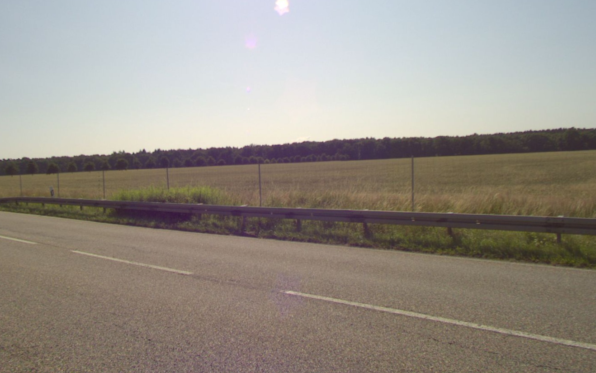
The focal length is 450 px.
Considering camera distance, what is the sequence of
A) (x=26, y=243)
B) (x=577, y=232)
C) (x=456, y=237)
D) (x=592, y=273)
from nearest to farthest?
(x=592, y=273) → (x=577, y=232) → (x=456, y=237) → (x=26, y=243)

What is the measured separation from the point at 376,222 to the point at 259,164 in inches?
205

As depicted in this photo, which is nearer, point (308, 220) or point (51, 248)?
point (51, 248)

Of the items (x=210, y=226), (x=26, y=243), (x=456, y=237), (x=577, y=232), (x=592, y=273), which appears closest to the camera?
(x=592, y=273)

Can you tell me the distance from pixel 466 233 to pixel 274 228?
5102mm

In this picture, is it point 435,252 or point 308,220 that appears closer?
point 435,252

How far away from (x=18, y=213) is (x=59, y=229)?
28.9 feet

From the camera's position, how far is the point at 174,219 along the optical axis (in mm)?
15468

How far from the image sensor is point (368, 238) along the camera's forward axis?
10.8m

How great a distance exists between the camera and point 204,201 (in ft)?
52.5

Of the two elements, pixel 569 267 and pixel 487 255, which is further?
pixel 487 255

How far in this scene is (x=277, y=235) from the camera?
1188 cm

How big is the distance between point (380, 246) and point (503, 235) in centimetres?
253

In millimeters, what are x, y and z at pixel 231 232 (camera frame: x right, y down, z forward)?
(-1924, 1302, 12913)

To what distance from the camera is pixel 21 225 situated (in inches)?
630

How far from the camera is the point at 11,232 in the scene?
13.7 m

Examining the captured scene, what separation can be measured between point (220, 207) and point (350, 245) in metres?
5.46

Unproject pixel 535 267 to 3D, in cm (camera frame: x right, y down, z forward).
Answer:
(401, 135, 835)

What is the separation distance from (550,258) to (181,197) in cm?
1077

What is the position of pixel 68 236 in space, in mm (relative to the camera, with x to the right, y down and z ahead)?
(-6737, 1454, 12585)

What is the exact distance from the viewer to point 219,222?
46.6 feet

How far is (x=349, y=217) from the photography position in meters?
11.4

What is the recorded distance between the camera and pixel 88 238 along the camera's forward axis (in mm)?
12220
